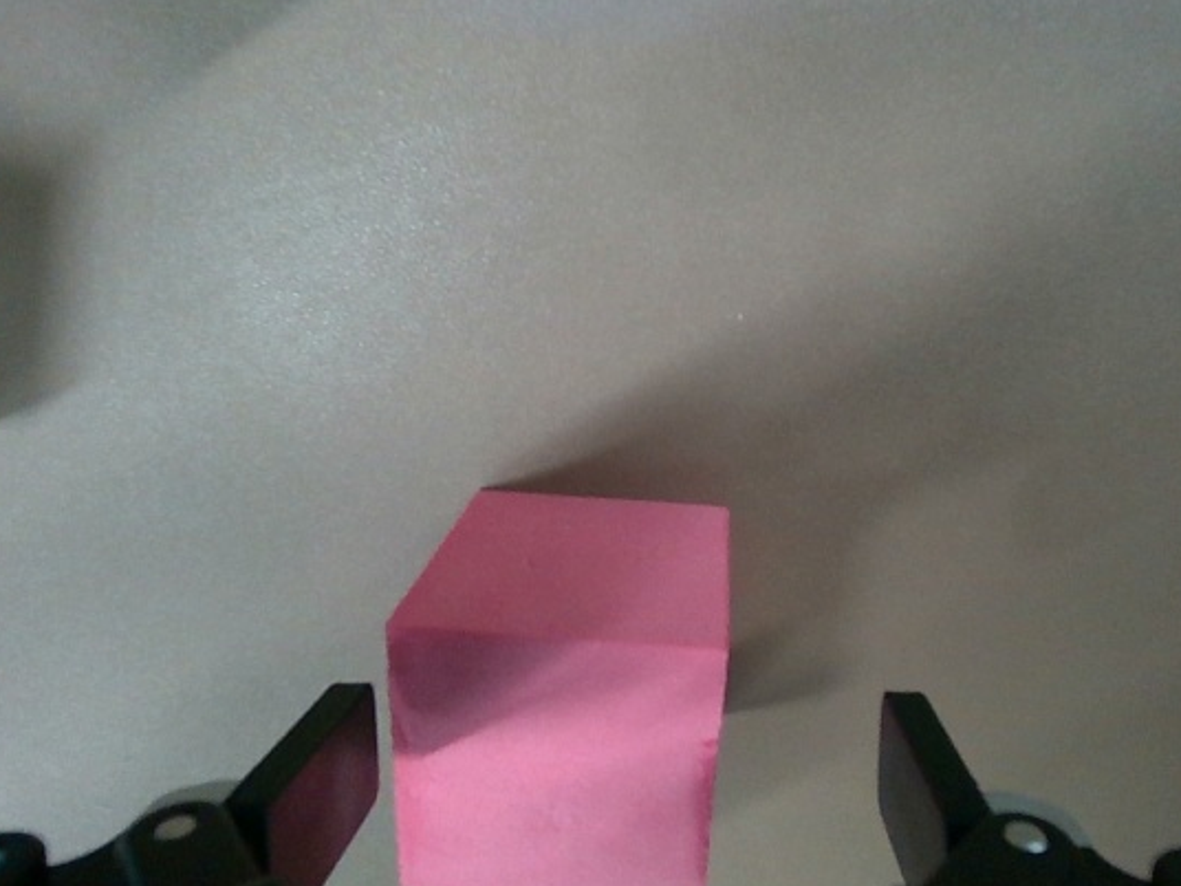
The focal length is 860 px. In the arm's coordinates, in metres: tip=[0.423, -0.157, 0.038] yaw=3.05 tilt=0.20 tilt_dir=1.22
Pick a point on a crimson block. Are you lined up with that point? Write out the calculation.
Crimson block: pixel (562, 699)
Spot straight below the gripper: (629, 733)
Error right in the picture: about -0.010 m
Error up in the picture: about 0.016 m
Picture right, in the arm's axes = (cos(yaw), sin(yaw)) = (cos(3.05), sin(3.05)) = (-0.996, 0.091)
Picture up, in the arm's axes = (-sin(yaw), cos(yaw)) = (-0.091, -0.996)
Move = error right * picture right + error up * picture up = -0.010 * (-0.996, 0.091) + 0.016 * (-0.091, -0.996) = (0.009, -0.017) m
New position = tip + move = (0.423, -0.157) + (0.009, -0.017) = (0.432, -0.174) m
Length of the move = sqrt(0.009^2 + (-0.017)^2) = 0.019 m
Lined up (within 0.02 m)? 0.019 < 0.02, so yes
